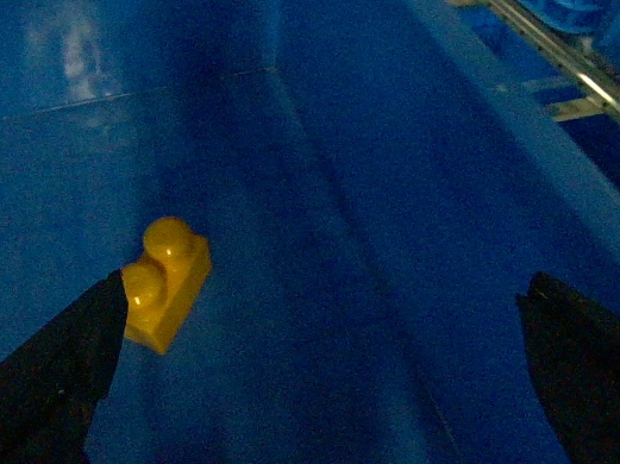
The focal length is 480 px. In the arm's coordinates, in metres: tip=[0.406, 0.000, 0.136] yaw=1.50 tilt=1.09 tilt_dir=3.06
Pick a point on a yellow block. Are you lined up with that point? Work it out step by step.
Yellow block: at (164, 278)
Where the gripper would land if lowered vertically: (291, 413)
Offset right in the image ≈ -0.068 m
Offset up in the image ≈ 0.061 m
Image right, in the arm's axes = (cos(yaw), sin(yaw)) = (cos(1.50), sin(1.50)) = (0.071, 0.997)
Image up, in the arm's axes = (-sin(yaw), cos(yaw)) = (-0.997, 0.071)
Move = offset right × image right + offset up × image up = -0.068 × (0.071, 0.997) + 0.061 × (-0.997, 0.071) = (-0.066, -0.063) m
New position = tip + move = (0.406, 0.000) + (-0.066, -0.063) = (0.340, -0.063) m
Length of the move = √((-0.066)² + (-0.063)²) = 0.091 m
Lined up (within 0.02 m)? 0.091 ≥ 0.02, so no
